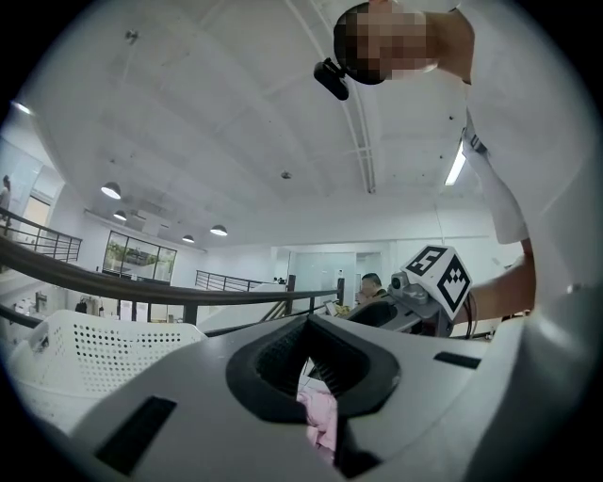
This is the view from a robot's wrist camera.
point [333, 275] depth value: 4.86 m
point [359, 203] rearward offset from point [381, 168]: 0.90 m
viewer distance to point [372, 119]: 1.53 m
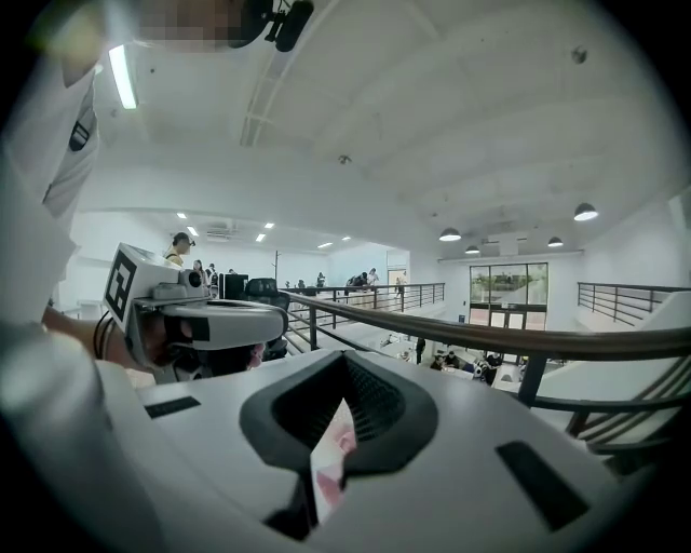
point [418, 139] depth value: 2.27 m
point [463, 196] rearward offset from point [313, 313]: 2.29 m
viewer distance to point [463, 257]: 5.76 m
